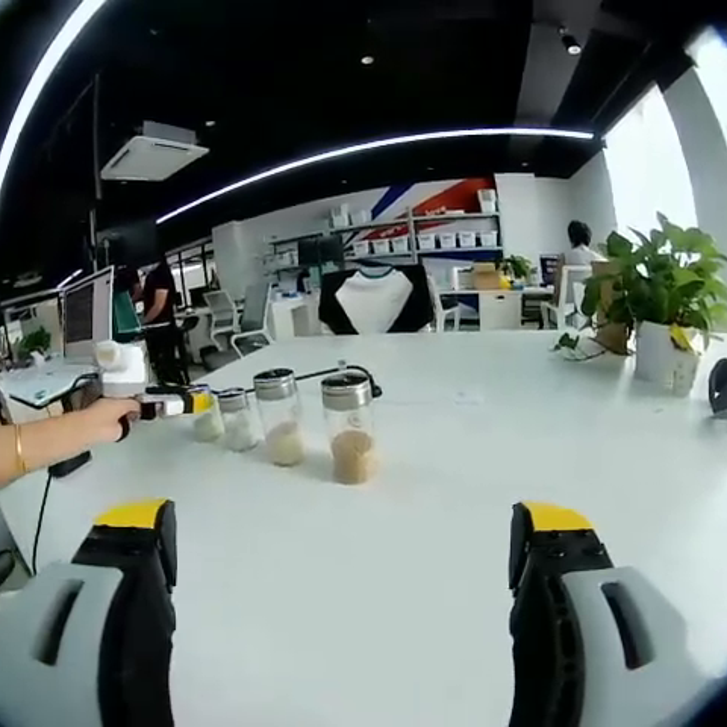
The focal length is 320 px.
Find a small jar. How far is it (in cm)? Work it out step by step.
Pixel: (277, 394)
Endpoints: (262, 421), (301, 413)
Size in pixels = √((301 − 262)² + (421 − 413)²) = 40 px
True size ≈ 5.0 cm
Depth = focal length × true size / size in pixels = 320 × 5.0 / 40 = 40.0 cm
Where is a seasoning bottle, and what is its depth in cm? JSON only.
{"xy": [234, 405], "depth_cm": 43.2}
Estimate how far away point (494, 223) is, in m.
4.090
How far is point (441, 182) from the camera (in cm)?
432.9
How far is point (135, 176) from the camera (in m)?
2.443
